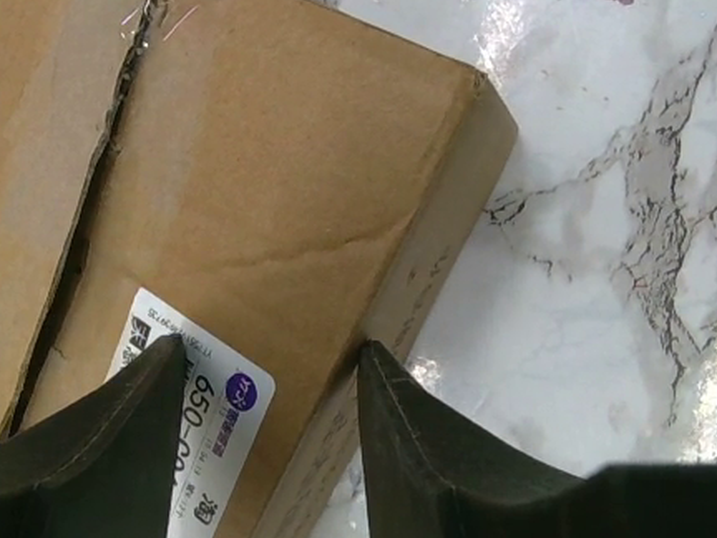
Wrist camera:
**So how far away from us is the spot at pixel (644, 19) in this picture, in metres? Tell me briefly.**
From where the picture was taken, the spot at pixel (644, 19) is about 0.192 metres away.

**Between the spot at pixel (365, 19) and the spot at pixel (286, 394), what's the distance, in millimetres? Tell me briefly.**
The spot at pixel (365, 19) and the spot at pixel (286, 394) are 134 millimetres apart.

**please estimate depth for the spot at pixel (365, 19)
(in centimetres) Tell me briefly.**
From where the picture was taken, the spot at pixel (365, 19) is about 21.5 centimetres away.

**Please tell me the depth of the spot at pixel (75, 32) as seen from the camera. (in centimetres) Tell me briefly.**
From the lens, the spot at pixel (75, 32) is about 14.4 centimetres away.

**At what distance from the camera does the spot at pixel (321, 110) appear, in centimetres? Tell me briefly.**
The spot at pixel (321, 110) has a depth from the camera of 13.2 centimetres.

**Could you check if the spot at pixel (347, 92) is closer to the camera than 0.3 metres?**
yes

